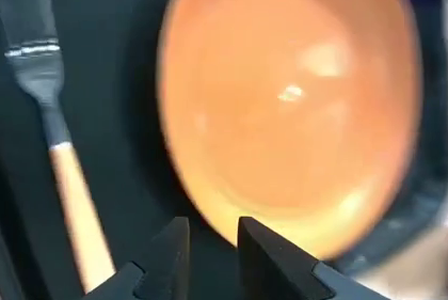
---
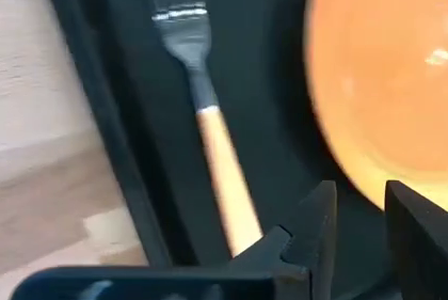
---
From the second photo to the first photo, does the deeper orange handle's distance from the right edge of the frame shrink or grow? grow
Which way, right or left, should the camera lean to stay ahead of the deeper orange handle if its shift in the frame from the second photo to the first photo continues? left
